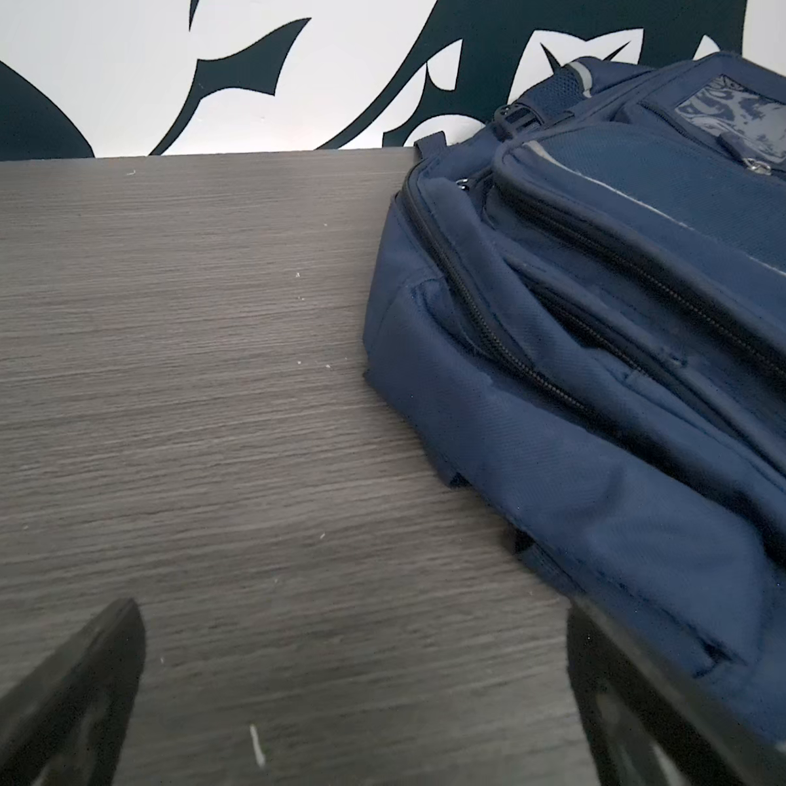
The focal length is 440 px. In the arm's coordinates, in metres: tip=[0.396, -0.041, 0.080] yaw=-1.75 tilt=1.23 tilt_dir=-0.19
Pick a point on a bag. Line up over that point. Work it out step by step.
Bag: at (663, 345)
Where the gripper would land: (341, 698)
Gap right in the picture ≈ 0.115 m
Gap up in the picture ≈ 0.088 m
Picture right, in the arm's axes = (cos(yaw), sin(yaw)) = (cos(-1.75), sin(-1.75)) = (-0.178, -0.984)
Picture up, in the arm's axes = (-sin(yaw), cos(yaw)) = (0.984, -0.178)
Move = gap right × picture right + gap up × picture up = 0.115 × (-0.178, -0.984) + 0.088 × (0.984, -0.178) = (0.066, -0.129) m
New position = tip + move = (0.396, -0.041) + (0.066, -0.129) = (0.462, -0.170) m
Distance to move = √(0.066² + (-0.129)²) = 0.145 m
Lined up before the move (within 0.02 m)? 0.145 ≥ 0.02, so no
